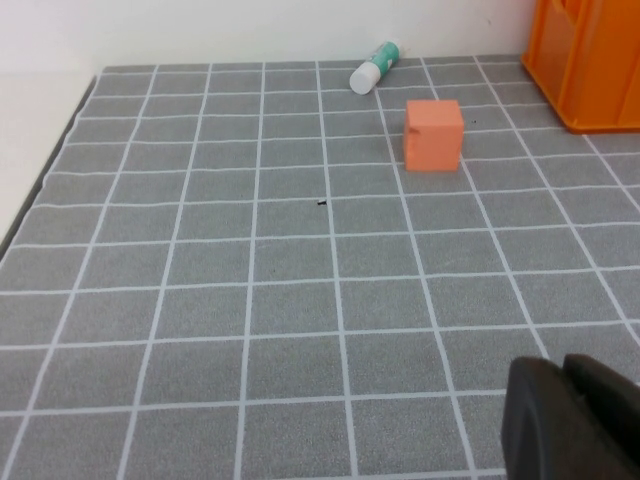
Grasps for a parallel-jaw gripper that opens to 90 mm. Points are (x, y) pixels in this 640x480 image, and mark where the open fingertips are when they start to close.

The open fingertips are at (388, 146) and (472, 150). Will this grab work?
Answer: Yes

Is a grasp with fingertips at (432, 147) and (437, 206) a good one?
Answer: No

